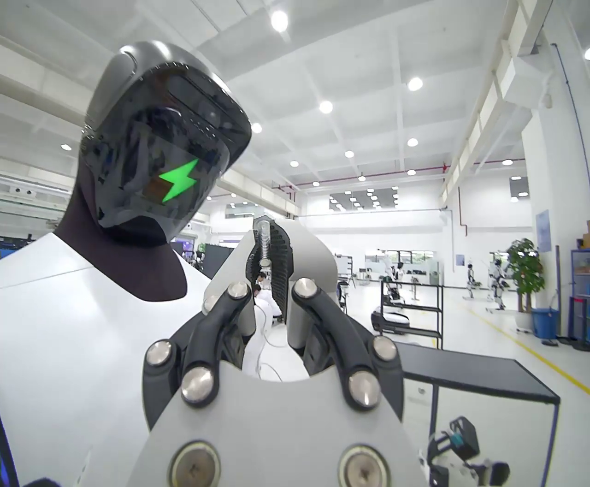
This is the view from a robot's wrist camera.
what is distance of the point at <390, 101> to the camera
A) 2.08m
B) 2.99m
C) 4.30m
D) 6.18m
C
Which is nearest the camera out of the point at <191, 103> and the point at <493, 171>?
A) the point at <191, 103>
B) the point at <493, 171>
A
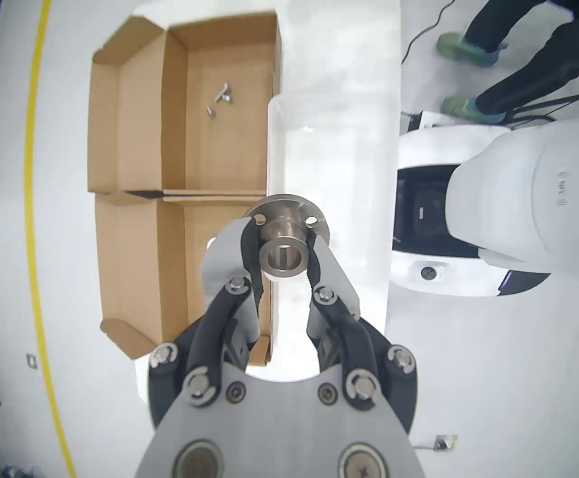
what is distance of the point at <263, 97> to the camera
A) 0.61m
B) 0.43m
B
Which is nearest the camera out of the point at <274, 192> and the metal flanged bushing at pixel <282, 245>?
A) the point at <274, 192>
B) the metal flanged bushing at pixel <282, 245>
B
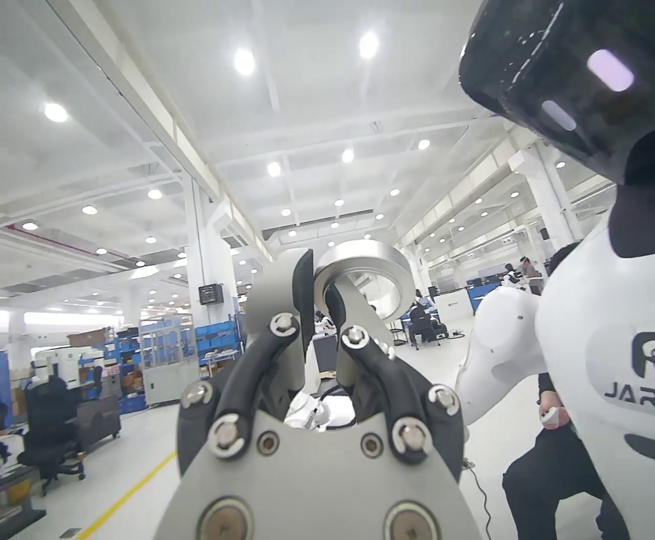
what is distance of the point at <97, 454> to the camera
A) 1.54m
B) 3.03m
B
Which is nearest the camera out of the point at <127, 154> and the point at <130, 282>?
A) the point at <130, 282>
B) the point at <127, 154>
B
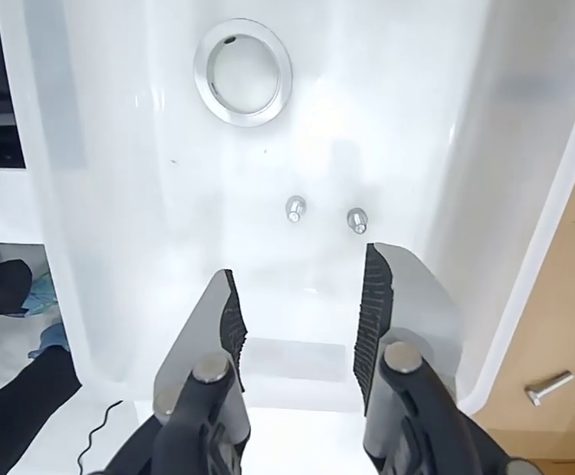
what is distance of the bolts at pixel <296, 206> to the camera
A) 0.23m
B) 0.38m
A
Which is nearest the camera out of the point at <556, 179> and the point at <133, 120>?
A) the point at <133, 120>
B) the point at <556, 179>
B
